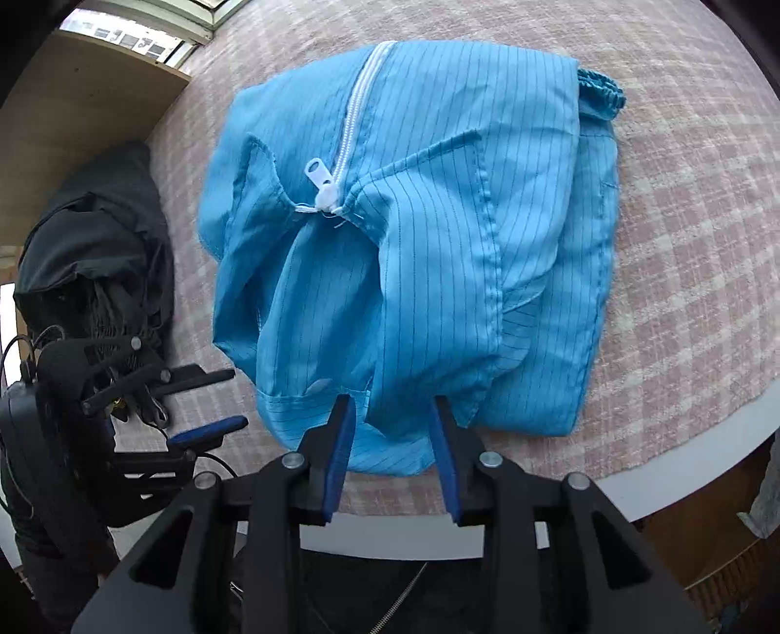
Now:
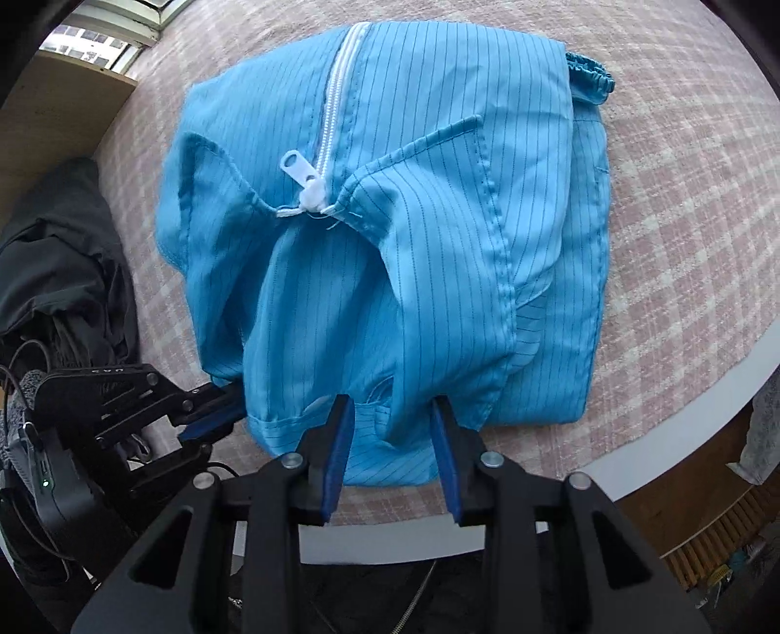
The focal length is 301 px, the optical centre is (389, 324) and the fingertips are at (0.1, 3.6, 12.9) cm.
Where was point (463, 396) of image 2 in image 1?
[447, 390]
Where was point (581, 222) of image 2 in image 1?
[583, 235]
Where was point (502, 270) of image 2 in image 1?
[491, 275]
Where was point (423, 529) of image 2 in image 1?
[414, 527]
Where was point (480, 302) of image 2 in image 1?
[464, 302]
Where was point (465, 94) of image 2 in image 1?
[472, 111]
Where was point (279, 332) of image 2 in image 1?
[290, 317]
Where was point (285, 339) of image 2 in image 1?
[295, 323]
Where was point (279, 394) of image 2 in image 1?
[285, 373]
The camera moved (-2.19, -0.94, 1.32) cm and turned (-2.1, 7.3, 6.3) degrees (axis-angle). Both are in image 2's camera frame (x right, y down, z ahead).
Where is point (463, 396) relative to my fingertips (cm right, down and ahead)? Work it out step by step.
Match in image 1: (447, 390)
Lens distortion: small
Without the rotation = (447, 390) rotated by (2.1, -7.3, -6.3) degrees = (414, 373)
Parallax in x = 414 − 463 = -49 px
Pixels from centre = 414 − 389 = 25 px
Depth = (focal length × move right − pixels from centre × move ahead) / parallax = (301 × (-2.19) − 25 × 1.32) / (-49) = (-659.19 − 33) / (-49) = -692.19 / (-49) = 14.1 cm
Right of the camera ≈ 3.6 cm
Down from the camera ≈ 3.5 cm
From the fingertips = (right, down, depth) − fingertips = (3.6, 3.5, 14.1) − (0.1, 3.6, 12.9) = (3.5, -0.1, 1.2) cm
Is that point where the fingertips would close? maybe
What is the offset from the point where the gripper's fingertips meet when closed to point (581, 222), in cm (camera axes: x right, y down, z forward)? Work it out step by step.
Match in image 1: (583, 235)
Lens distortion: too large to triangulate
Depth ≈ 12.9 cm
Right of the camera ≈ 10.2 cm
Down from the camera ≈ -5.4 cm
From the fingertips = (right, down, depth) − fingertips = (10.2, -5.4, 12.9) − (0.1, 3.6, 12.9) = (10.1, -9.0, 0.0) cm
Is that point where the fingertips would close? no
